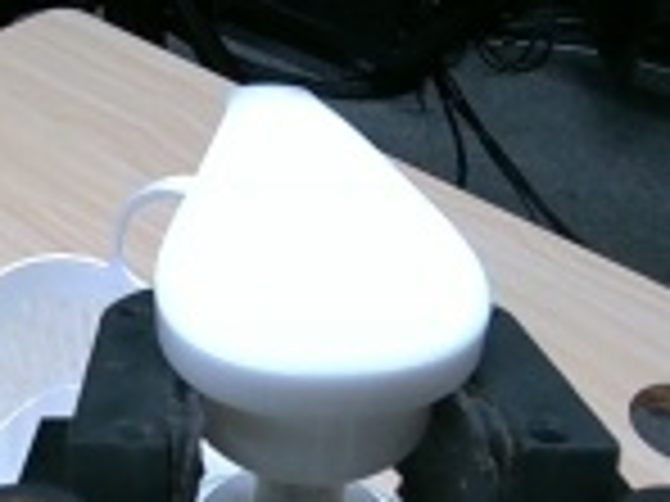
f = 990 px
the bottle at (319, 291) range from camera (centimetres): 8.7
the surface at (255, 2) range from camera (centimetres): 191.5
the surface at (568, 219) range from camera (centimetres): 165.7
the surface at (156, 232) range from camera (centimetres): 55.8
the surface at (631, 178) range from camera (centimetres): 175.6
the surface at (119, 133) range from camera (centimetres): 63.5
